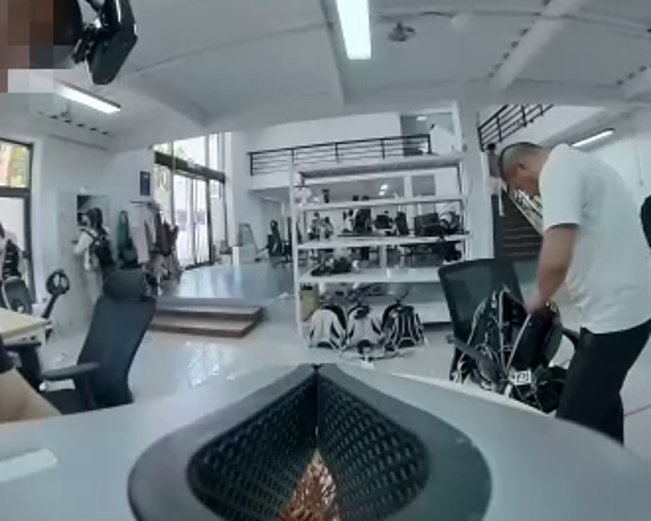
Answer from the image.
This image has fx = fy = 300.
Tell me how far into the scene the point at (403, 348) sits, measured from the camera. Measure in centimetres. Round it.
278 centimetres
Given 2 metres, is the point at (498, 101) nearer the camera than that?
Nope
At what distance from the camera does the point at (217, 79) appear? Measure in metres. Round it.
2.76 metres
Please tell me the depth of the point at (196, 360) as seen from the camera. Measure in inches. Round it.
111 inches
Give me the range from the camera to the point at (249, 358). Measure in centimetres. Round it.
287 centimetres
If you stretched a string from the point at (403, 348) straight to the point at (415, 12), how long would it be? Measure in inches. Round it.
117 inches
